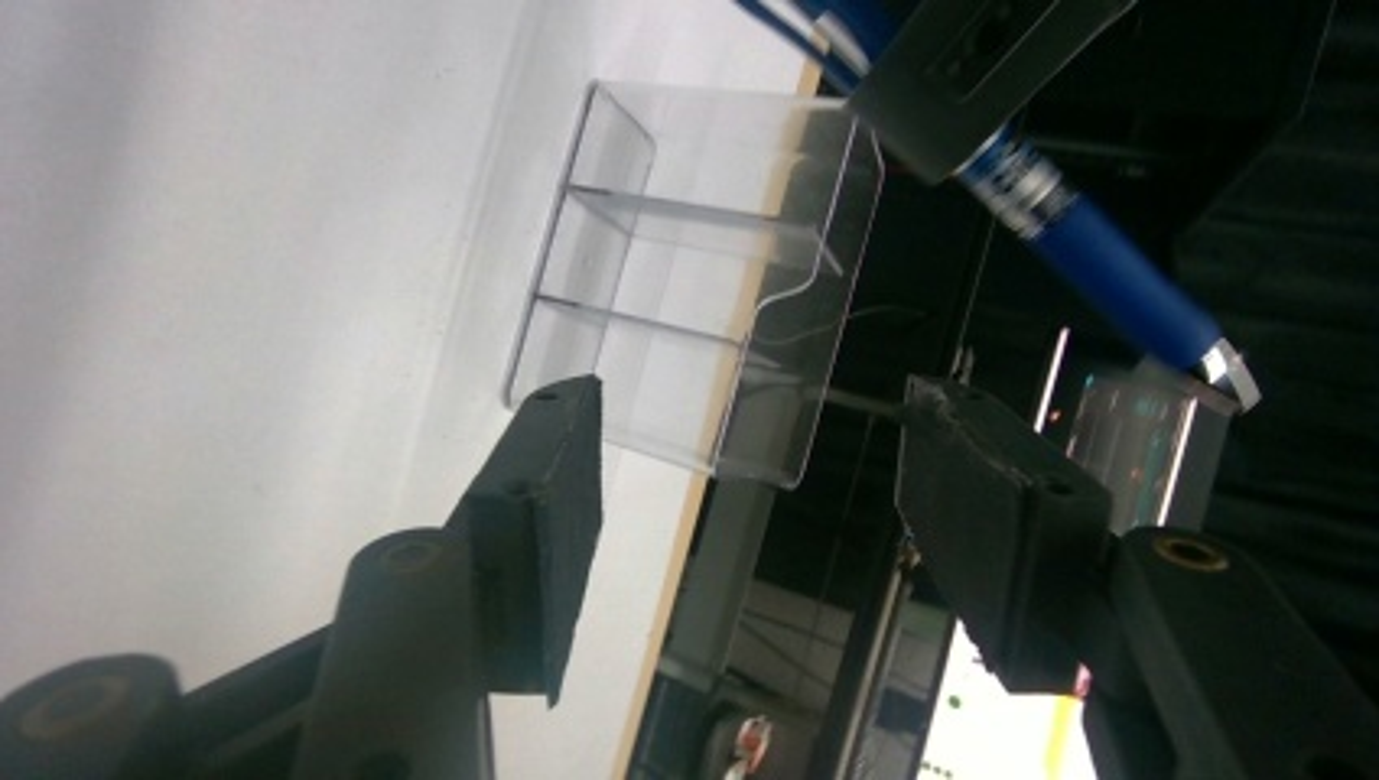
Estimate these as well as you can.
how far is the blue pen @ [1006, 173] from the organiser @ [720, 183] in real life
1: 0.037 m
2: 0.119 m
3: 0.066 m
2

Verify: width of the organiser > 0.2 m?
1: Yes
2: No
2

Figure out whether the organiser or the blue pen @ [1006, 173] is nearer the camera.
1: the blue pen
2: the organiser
1

